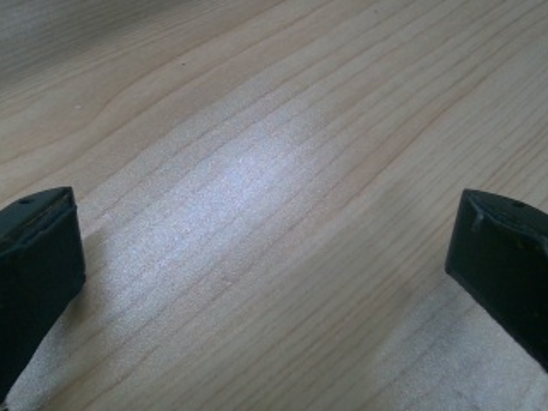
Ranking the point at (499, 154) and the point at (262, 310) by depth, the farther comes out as the point at (499, 154).
